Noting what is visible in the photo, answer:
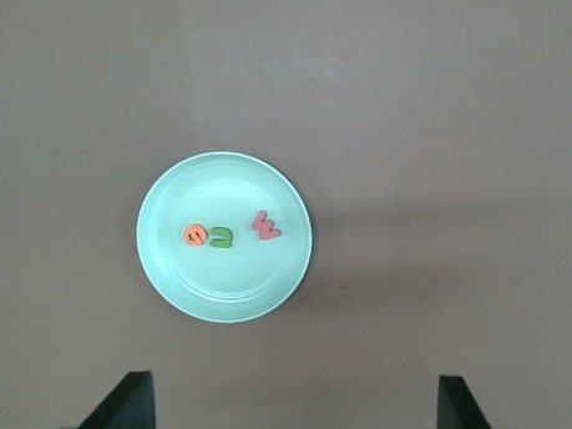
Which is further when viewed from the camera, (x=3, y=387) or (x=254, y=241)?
(x=3, y=387)

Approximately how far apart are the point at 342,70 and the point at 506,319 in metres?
0.35

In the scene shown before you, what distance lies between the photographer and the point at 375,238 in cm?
56.2

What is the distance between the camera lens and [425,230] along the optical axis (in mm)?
555

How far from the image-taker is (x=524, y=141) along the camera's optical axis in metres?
0.53

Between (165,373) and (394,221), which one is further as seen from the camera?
(165,373)

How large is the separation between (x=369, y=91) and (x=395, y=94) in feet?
0.10

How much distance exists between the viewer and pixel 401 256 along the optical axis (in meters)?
0.56

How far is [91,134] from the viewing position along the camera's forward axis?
57.3 cm

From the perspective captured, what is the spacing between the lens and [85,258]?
599mm

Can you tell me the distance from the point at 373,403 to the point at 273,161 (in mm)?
322

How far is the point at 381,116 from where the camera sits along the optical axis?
53.9cm

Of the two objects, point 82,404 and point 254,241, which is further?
point 82,404

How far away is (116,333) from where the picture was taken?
611 millimetres

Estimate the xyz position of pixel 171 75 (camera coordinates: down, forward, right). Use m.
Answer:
(-0.157, 0.554, -0.128)

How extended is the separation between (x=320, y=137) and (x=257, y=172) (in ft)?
0.27

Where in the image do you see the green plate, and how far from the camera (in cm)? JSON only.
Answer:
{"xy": [231, 283], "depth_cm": 58.1}

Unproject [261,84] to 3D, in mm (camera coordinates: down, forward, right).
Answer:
(-147, 547, -27)
